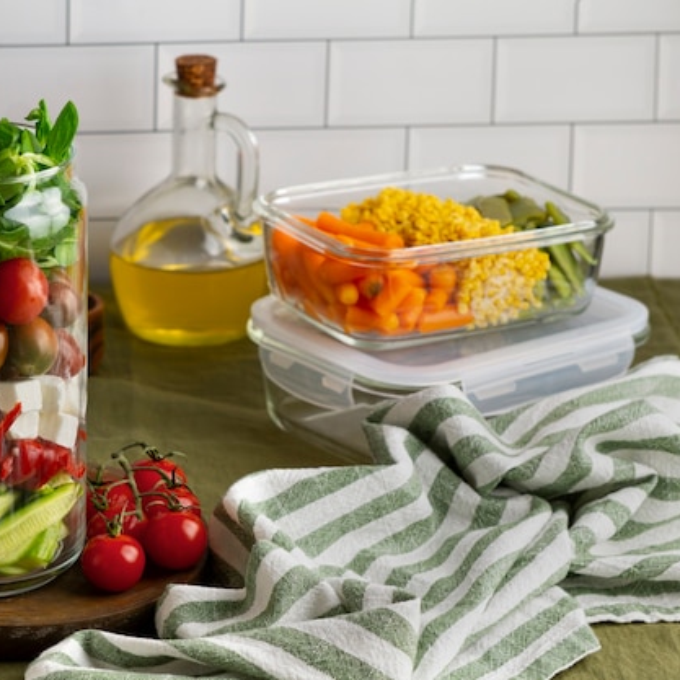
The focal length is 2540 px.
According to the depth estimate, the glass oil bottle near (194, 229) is 1.41m from the camera.
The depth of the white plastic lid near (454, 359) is 1.30m.
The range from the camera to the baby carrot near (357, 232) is 1.30m.
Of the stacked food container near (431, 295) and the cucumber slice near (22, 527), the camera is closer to the cucumber slice.
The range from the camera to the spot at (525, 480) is 1.20m.
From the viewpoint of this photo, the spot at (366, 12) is 1.49m away.
